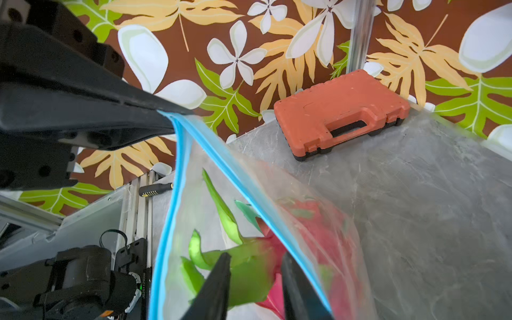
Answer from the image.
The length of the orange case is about 26.9 centimeters.
